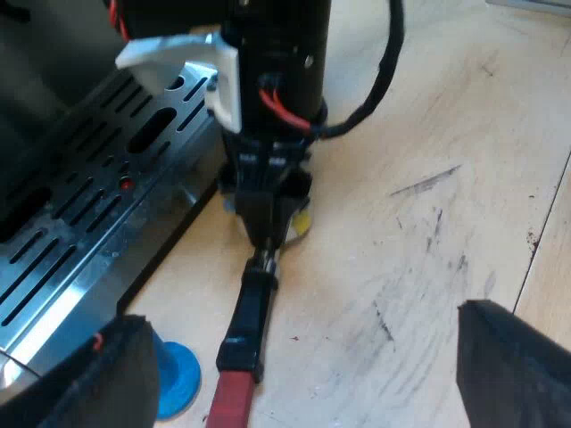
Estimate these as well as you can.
(1) depth check: the blue tamper at (179, 379) beyond pixel (504, 110)? True or false?
Solution: false
(2) Between pixel (399, 193) and the dark handle at (250, 311), which is nearer the lens?
Solution: dark handle at (250, 311)
(3) Depth reading at pixel (211, 55) (inches)? Roughly is fine.
Solution: 12
(4) From this vantage point, how far off is pixel (44, 336) (inches)? Roughly is fine.
Solution: 13
